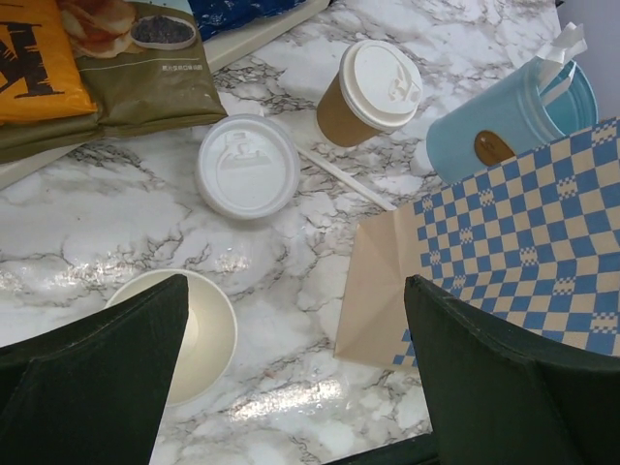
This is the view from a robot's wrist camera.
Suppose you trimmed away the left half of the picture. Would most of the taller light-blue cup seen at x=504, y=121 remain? yes
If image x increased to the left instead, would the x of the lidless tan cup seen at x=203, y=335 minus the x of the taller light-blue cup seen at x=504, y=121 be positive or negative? positive
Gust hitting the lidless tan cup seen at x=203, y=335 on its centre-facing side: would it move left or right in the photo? left
